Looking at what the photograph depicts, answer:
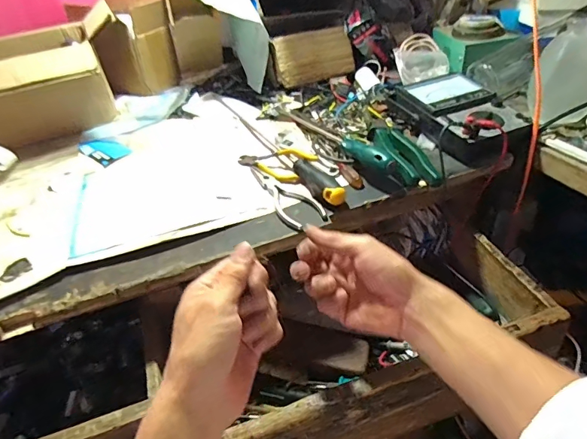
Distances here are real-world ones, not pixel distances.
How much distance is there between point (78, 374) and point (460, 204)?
0.549 meters

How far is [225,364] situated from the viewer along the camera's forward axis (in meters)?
0.304

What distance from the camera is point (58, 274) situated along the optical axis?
0.483m

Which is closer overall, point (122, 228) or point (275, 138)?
point (122, 228)

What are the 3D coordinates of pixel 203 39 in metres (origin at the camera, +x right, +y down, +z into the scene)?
(-0.163, -0.327, 0.784)

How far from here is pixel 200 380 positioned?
0.296 metres

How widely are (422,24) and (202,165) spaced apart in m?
0.505

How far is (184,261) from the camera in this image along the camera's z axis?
1.577ft

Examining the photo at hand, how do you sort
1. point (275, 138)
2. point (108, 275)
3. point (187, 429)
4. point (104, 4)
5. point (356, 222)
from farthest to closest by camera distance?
1. point (104, 4)
2. point (275, 138)
3. point (356, 222)
4. point (108, 275)
5. point (187, 429)

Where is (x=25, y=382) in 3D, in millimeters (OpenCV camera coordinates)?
(-324, 198, 523)

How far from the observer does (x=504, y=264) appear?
535 mm

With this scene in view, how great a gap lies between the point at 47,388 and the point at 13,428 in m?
0.053

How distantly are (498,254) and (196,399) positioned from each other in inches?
16.50

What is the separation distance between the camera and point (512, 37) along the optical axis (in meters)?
0.690

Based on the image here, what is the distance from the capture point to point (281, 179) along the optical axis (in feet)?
1.905

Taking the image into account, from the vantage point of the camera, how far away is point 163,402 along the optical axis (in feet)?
0.939

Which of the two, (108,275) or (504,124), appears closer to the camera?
(108,275)

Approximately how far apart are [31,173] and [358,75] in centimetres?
55.9

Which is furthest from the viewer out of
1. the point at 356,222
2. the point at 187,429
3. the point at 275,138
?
the point at 275,138

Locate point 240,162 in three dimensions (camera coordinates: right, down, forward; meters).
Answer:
(-0.076, -0.082, 0.620)

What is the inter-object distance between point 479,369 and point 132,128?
63.3 centimetres

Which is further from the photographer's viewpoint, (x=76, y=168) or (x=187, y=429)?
(x=76, y=168)

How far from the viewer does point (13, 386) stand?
20.37 inches
